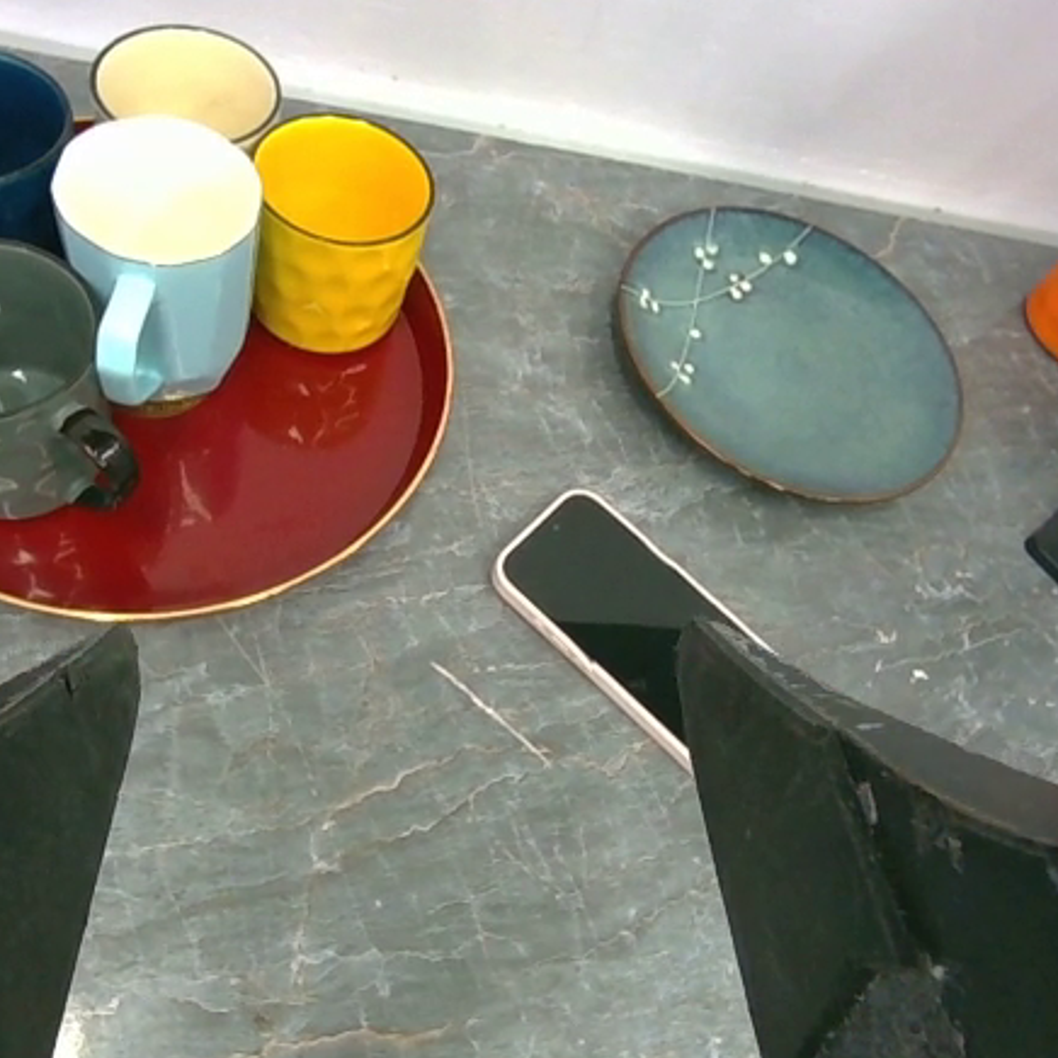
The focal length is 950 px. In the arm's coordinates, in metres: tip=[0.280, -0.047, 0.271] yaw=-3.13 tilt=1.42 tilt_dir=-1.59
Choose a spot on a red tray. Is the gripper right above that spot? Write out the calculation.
Red tray: at (268, 484)
Spot straight below the gripper: (285, 915)
Error right in the image ≈ -0.021 m
Error up in the image ≈ 0.192 m
Image right, in the arm's axes = (cos(yaw), sin(yaw)) = (cos(-3.13), sin(-3.13)) = (-1.000, -0.012)
Image up, in the arm's axes = (-sin(yaw), cos(yaw)) = (0.012, -1.000)
Move = error right × image right + error up × image up = -0.021 × (-1.000, -0.012) + 0.192 × (0.012, -1.000) = (0.023, -0.192) m
Target = tip + move = (0.280, -0.047) + (0.023, -0.192) = (0.303, -0.239) m
Distance to move = √(0.023² + (-0.192)²) = 0.193 m
Lined up (within 0.02 m)? 0.193 ≥ 0.02, so no
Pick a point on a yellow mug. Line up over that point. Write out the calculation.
Yellow mug: at (348, 188)
Spot straight below the gripper: (285, 915)
Error right in the image ≈ 0.005 m
Error up in the image ≈ 0.336 m
Image right, in the arm's axes = (cos(yaw), sin(yaw)) = (cos(-3.13), sin(-3.13)) = (-1.000, -0.012)
Image up, in the arm's axes = (-sin(yaw), cos(yaw)) = (0.012, -1.000)
Move = error right × image right + error up × image up = 0.005 × (-1.000, -0.012) + 0.336 × (0.012, -1.000) = (-0.001, -0.336) m
Target = tip + move = (0.280, -0.047) + (-0.001, -0.336) = (0.279, -0.383) m
Distance to move = √((-0.001)² + (-0.336)²) = 0.336 m
Already lined up (within 0.02 m)? 0.336 ≥ 0.02, so no
